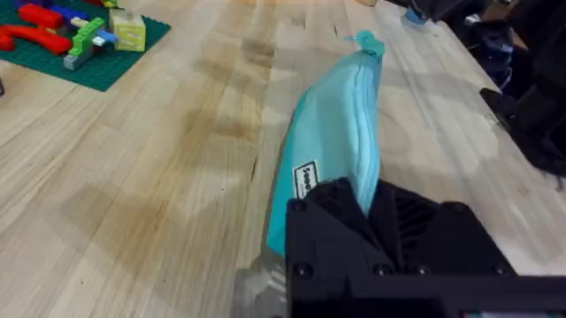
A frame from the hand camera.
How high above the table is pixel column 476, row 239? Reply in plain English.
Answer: It's 13.9 cm up.
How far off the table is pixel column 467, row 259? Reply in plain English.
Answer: It's 13.9 cm up.
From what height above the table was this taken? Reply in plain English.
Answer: The camera is at 20.1 cm.
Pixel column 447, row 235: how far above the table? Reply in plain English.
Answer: It's 13.6 cm up.
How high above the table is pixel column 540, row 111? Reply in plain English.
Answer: It's 4.6 cm up.
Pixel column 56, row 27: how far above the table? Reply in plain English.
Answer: It's 1.6 cm up.
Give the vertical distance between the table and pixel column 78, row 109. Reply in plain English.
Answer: It's 0.0 cm up.
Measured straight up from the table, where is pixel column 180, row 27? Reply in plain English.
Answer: Its height is 0.0 cm.
